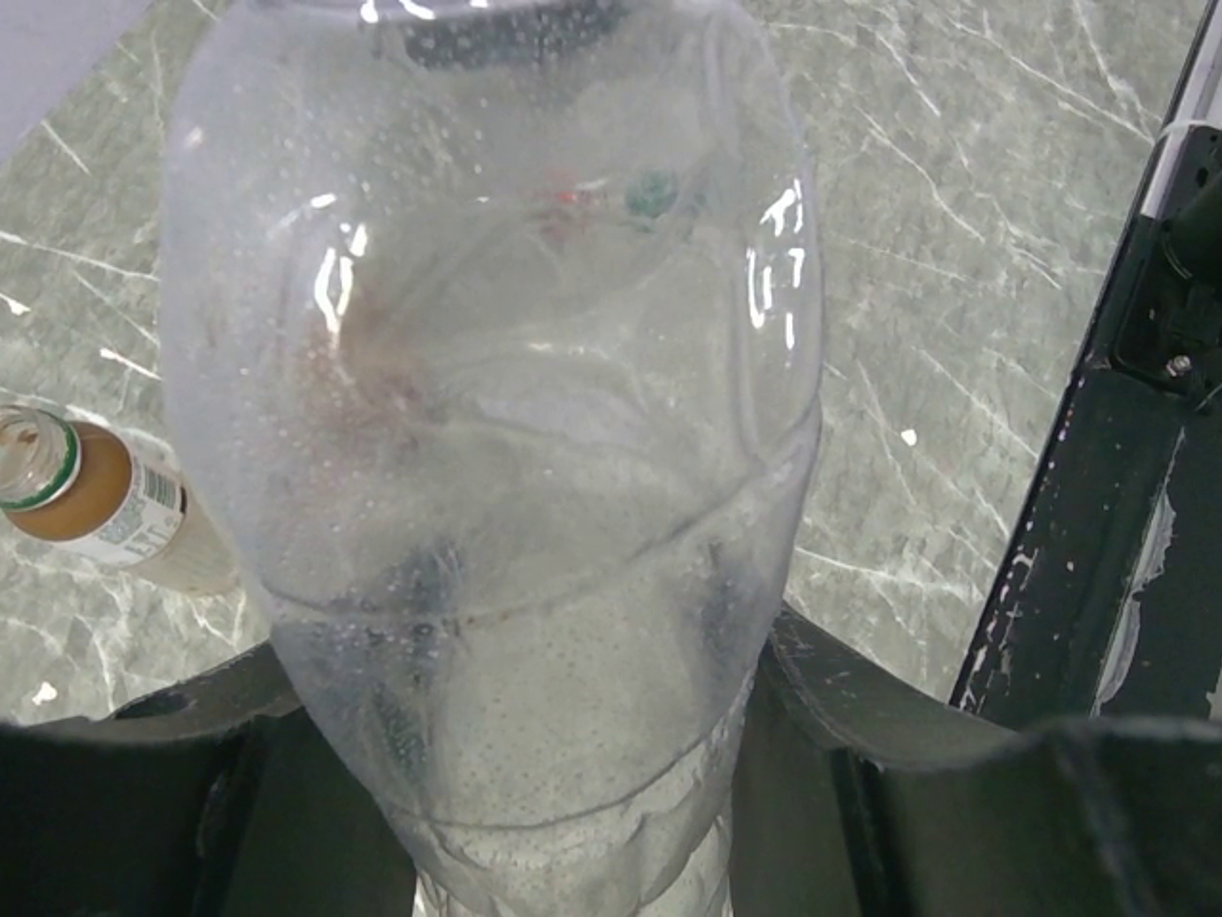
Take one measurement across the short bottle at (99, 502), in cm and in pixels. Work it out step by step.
Actual span: about 5.1 cm
Endpoints: (80, 553), (124, 441)
Span in pixels = sqrt((124 - 80)^2 + (553 - 441)^2) = 120 px
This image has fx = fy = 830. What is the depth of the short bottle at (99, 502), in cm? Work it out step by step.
Distance from the camera = focal length * actual span / span in pixels = 830 * 5.1 / 120 = 35.3 cm
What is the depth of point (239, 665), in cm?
8.9
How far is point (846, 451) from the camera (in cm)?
48.2
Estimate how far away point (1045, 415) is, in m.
0.487
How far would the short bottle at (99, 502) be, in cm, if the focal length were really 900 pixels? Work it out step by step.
Distance from the camera = focal length * actual span / span in pixels = 900 * 5.1 / 120 = 38.2 cm
